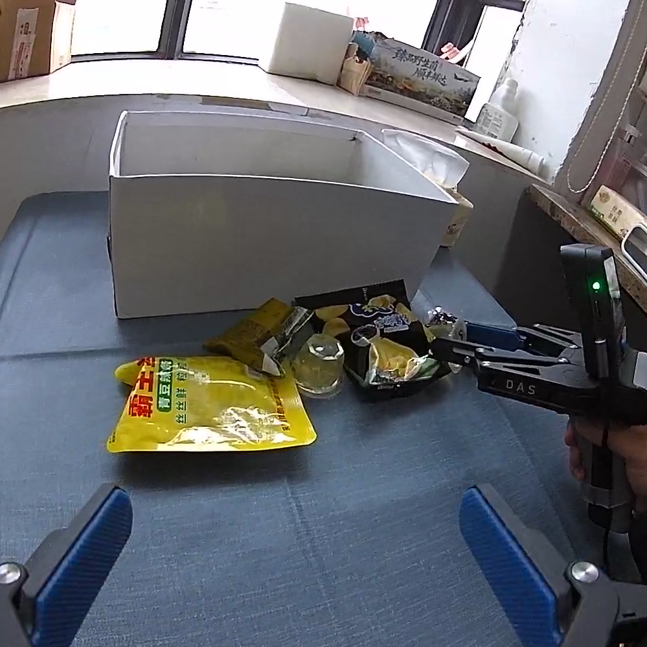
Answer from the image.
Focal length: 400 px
Roughly how long would you say the big yellow pouch is? (Unit: mm)
114 millimetres

Give me the range from the camera to the big yellow pouch. (Unit: mm)
235 millimetres

